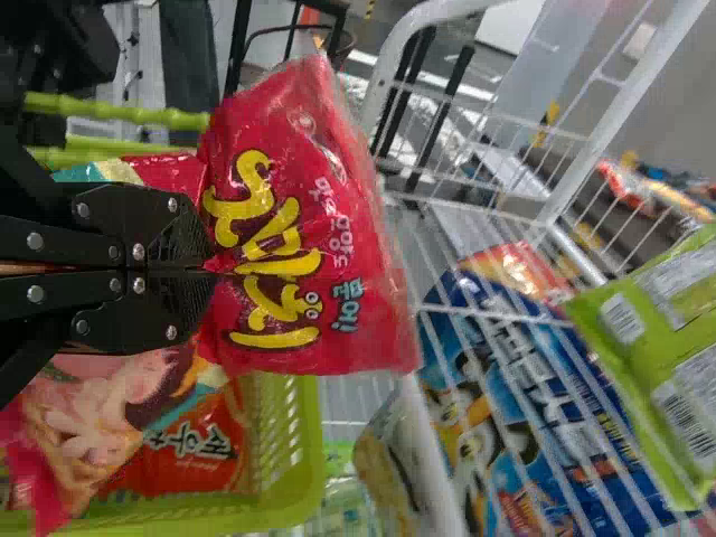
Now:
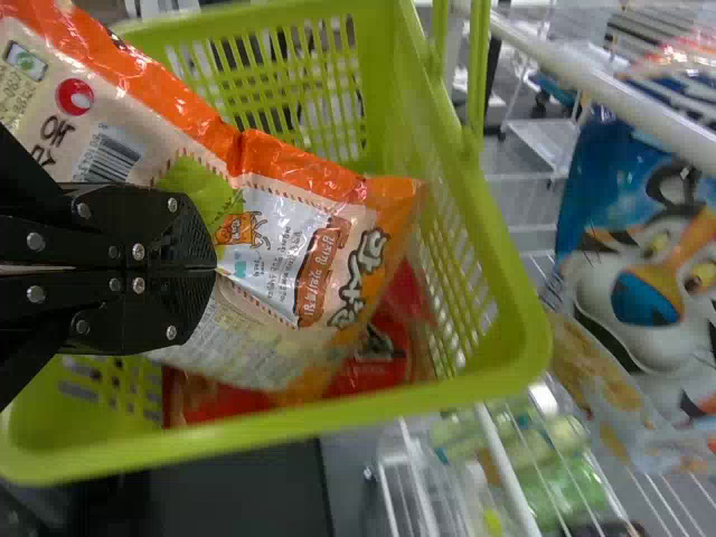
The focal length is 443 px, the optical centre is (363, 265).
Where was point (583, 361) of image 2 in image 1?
[386, 490]
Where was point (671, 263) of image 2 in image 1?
[456, 429]
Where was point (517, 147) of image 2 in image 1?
[433, 228]
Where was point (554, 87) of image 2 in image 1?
[478, 178]
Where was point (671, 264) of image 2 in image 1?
[456, 430]
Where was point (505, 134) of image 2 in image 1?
[426, 213]
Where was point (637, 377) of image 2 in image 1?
[415, 515]
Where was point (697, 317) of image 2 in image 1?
[462, 479]
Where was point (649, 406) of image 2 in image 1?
out of view
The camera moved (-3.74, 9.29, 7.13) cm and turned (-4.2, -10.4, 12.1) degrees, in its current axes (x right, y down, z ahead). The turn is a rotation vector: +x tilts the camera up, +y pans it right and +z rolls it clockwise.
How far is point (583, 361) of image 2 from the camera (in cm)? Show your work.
Same point in image 1: (386, 490)
Lens distortion: small
Without the rotation = (386, 490) rotated by (4.2, 10.4, -12.1) degrees = (510, 440)
Parallax in y = 440 - 361 = 79 px
Pixels from centre = 440 - 265 = 175 px
Depth = (focal length × move down - pixels from centre × move ahead) / parallax = (443 × 9.29 - 175 × 7.13) / 79 = (4115.47 - 1247.75) / 79 = 2867.72 / 79 = 36.3 cm
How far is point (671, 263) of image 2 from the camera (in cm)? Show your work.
Same point in image 1: (456, 429)
Lens distortion: small
Without the rotation = (456, 429) rotated by (4.2, 10.4, -12.1) degrees = (572, 370)
Parallax in y = 370 - 263 = 107 px
Pixels from centre = 370 - 265 = 105 px
Depth = (focal length × move down - pixels from centre × move ahead) / parallax = (443 × 9.29 - 105 × 7.13) / 107 = (4115.47 - 748.65) / 107 = 3366.82 / 107 = 31.5 cm
